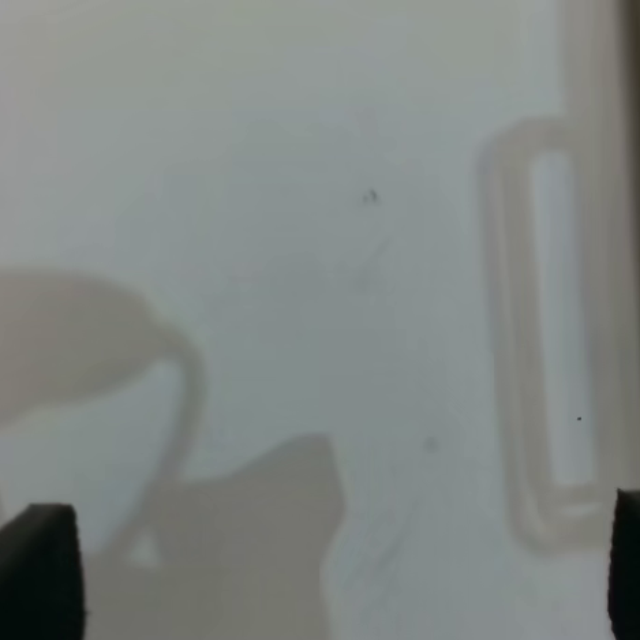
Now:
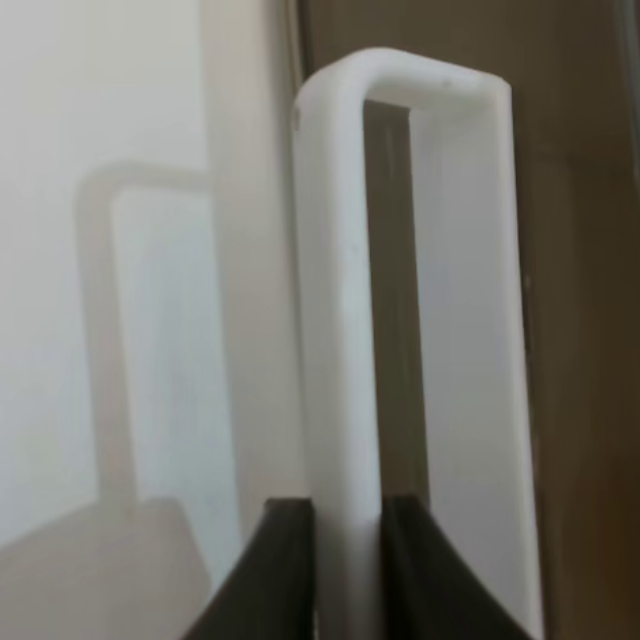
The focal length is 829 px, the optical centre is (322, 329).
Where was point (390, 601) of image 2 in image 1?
on the gripper
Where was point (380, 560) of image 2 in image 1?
on the gripper
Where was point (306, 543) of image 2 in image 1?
on the gripper
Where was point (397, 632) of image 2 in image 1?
on the gripper
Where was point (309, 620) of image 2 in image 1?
on the gripper
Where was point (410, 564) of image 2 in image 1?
on the gripper
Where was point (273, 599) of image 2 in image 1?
on the gripper
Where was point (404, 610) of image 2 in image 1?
on the gripper
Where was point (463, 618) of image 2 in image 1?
on the gripper
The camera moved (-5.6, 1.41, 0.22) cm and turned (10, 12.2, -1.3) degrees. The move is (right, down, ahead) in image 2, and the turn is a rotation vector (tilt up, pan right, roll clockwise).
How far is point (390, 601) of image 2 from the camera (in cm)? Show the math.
Match in image 1: it moves with the camera, so can't triangulate
Depth by eye ≈ 10.2 cm
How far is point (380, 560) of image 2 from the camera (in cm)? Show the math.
Match in image 1: it moves with the camera, so can't triangulate
Depth by eye ≈ 10.6 cm
